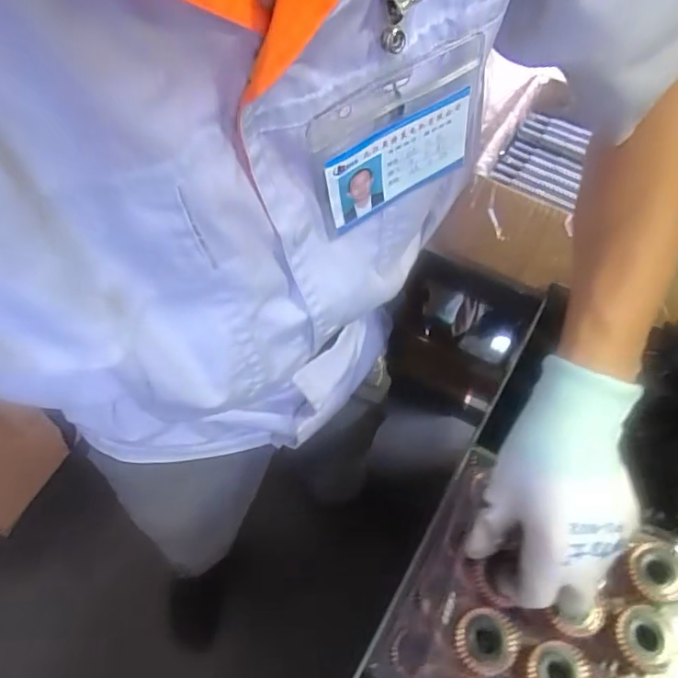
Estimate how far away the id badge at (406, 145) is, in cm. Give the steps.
Edges: (313, 161), (483, 65)
True size ~ 10.1 cm
Size in the image = sqrt((483 - 313)**2 + (161 - 65)**2) = 195 px
Focal length ~ 570 px
Depth = focal length * true size / size in the image = 570 * 10.1 / 195 = 29.5 cm
